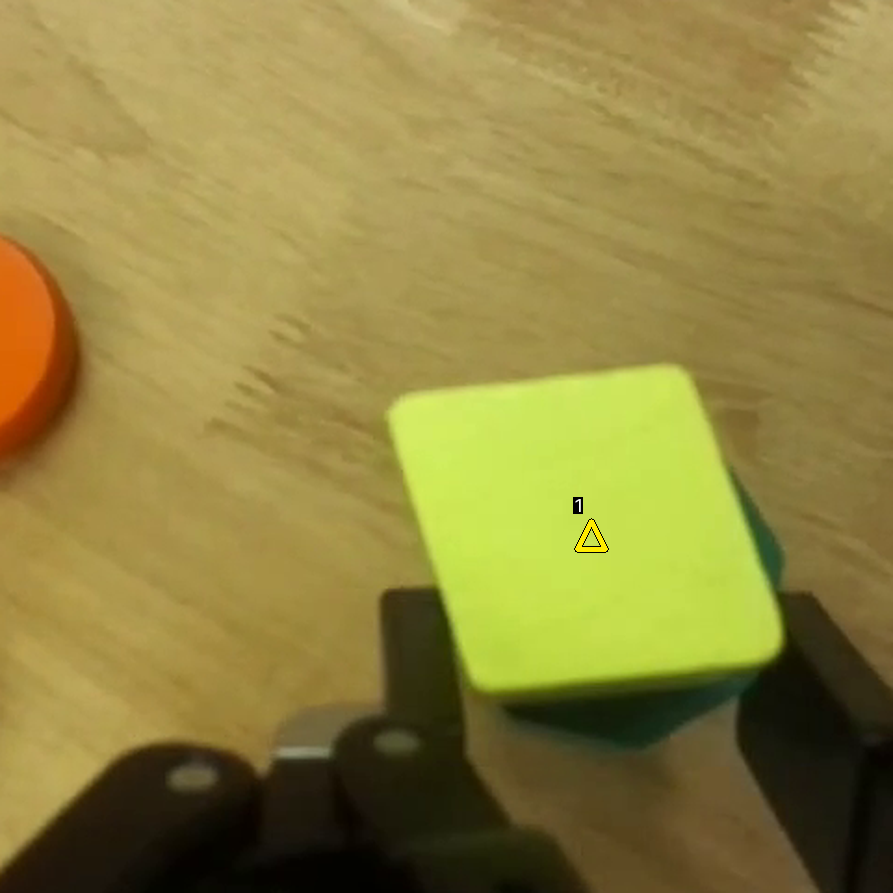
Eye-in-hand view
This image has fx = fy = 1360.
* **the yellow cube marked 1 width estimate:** 3.5 cm.
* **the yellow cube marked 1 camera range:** 15.1 cm.
